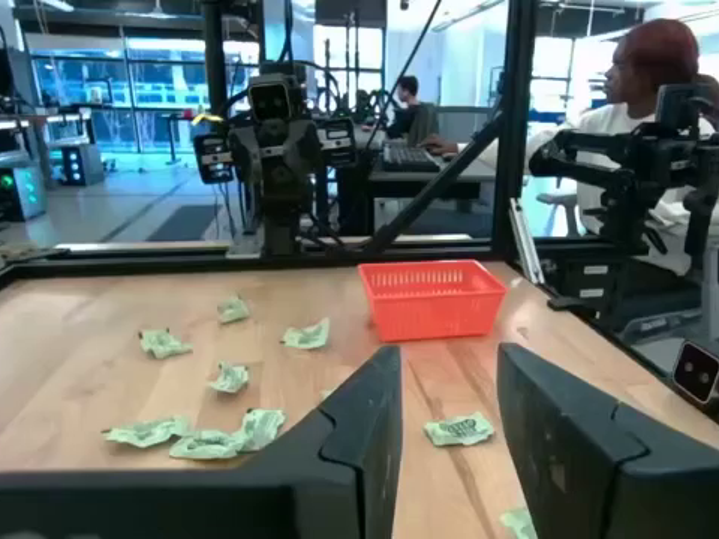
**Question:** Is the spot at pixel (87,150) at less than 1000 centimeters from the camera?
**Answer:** Yes

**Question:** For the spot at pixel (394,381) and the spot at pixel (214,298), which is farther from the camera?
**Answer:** spot at pixel (214,298)

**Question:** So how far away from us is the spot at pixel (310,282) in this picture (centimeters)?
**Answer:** 70.1

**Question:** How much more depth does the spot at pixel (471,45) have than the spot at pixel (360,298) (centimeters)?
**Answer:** 362.8

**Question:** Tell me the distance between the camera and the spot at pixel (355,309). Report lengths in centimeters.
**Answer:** 61.1

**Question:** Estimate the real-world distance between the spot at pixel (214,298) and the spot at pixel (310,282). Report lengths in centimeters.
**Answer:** 13.1

